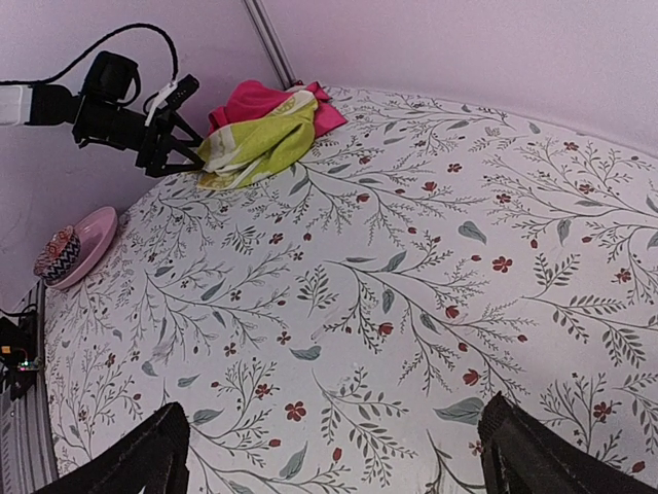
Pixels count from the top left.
Find the real distance, not the image one, between pixel (426, 85) and pixel (396, 248). Tell me briefly.
It's about 33.5 centimetres.

Estimate how far from the lens pixel (455, 278) is. Tell me briefly.
It's 27.3 centimetres away.

What's the 3D distance pixel (275, 352) to pixel (300, 63)? Tell me briefly.
approx 66.2 centimetres

How much distance separates the camera from pixel (275, 352)? Tell me briefly.
Close to 28.5 centimetres.

Of the two, pixel (426, 85) and pixel (504, 90), which one is farther back? Tell me briefly.
Pixel (426, 85), by depth.

Distance of pixel (455, 278) relative to pixel (485, 237)? Tell me briefly.
approx 5.1 centimetres

